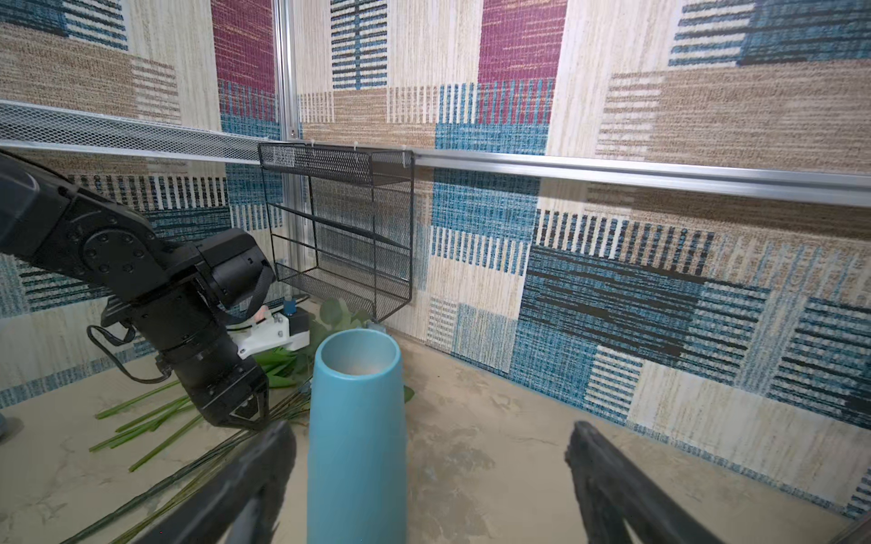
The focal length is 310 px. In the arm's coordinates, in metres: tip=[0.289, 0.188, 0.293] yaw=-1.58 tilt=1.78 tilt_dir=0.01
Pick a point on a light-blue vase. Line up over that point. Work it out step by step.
Light-blue vase: at (358, 403)
Spot straight below the gripper: below the picture
Error right in the picture ≈ -0.046 m
Error up in the picture ≈ 0.120 m
Picture right, in the arm's axes = (cos(yaw), sin(yaw)) = (cos(-1.58), sin(-1.58)) = (-0.009, -1.000)
Picture up, in the arm's axes = (-sin(yaw), cos(yaw)) = (1.000, -0.009)
Move = error right × picture right + error up × picture up = -0.046 × (-0.009, -1.000) + 0.120 × (1.000, -0.009) = (0.120, 0.045) m
New position = tip + move = (0.289, 0.188) + (0.120, 0.045) = (0.409, 0.233) m
Length of the move = √(0.120² + 0.045²) = 0.128 m
Lined up before the move (within 0.02 m)? 0.128 ≥ 0.02, so no
